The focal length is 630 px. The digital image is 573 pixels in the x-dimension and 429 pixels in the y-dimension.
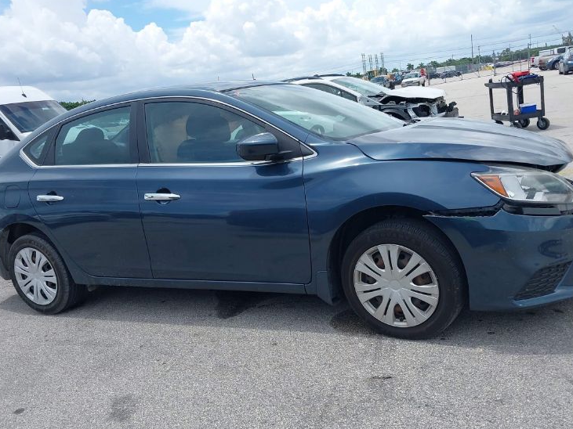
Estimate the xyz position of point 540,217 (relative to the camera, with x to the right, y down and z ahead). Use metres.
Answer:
(1.38, 0.01, 3.44)

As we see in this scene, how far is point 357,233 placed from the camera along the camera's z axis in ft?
12.9

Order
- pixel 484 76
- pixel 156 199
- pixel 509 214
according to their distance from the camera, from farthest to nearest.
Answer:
pixel 484 76
pixel 156 199
pixel 509 214

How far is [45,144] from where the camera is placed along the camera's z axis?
5.08 meters

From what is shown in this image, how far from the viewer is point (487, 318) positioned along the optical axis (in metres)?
3.98

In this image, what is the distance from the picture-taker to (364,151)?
3.83 metres

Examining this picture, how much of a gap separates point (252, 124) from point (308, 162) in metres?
0.51

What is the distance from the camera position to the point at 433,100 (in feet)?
42.5

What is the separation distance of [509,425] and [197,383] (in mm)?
1718

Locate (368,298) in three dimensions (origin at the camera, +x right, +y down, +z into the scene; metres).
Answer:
(0.50, 0.51, 3.86)

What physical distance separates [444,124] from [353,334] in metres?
1.68

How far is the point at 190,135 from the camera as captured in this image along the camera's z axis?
4402mm

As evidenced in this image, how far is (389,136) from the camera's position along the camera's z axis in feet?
13.3

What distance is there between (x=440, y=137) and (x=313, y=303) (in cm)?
155

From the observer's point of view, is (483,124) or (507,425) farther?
(483,124)

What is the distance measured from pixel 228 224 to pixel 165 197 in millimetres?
515

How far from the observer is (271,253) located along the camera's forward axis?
405 centimetres

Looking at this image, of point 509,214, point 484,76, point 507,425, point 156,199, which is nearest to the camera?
point 507,425

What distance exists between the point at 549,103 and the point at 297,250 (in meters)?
17.0

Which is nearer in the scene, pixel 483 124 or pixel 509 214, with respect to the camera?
pixel 509 214

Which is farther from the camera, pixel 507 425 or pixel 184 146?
pixel 184 146

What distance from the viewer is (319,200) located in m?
3.83

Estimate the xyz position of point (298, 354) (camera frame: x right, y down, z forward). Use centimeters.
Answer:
(7, 85, 386)
